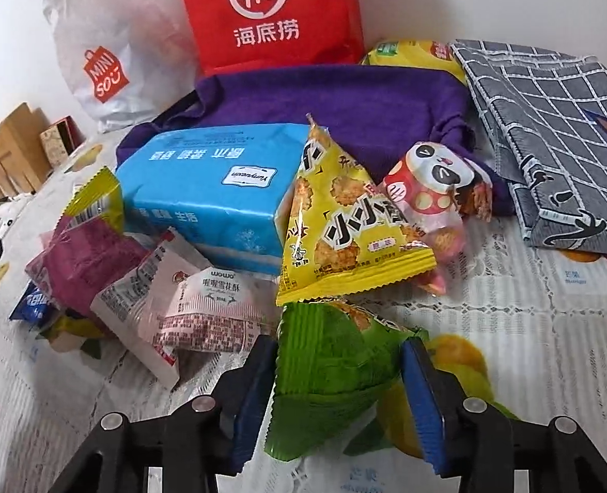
Of the green snack bag at [333, 366] and the yellow triangular bag at [343, 226], the one nearer the lens is the green snack bag.
Out of the tissue pack at [209, 185] and the grey checked cloth at [586, 149], the one further from the camera is the grey checked cloth.
The depth at the spot at pixel [235, 262] is 19 cm.
The actual distance between the tissue pack at [209, 185] and the white-and-pink packet at [199, 304] is close to 6 cm.
The estimated depth of the panda-print packet at [436, 190] from the camera is 14 cm.
